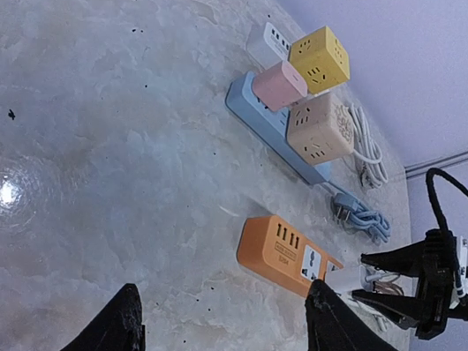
[request] Splitting the photo down the middle, which half would be safe to throw away if the beige cube adapter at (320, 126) is needed, left or right? Format: JSON
[reply] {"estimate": "left"}
[request] Fill the blank with right or left so the sentence is incorrect for the camera view: 'The gripper is not to the ___ of the yellow cube socket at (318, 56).'
Format: JSON
[reply] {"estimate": "left"}
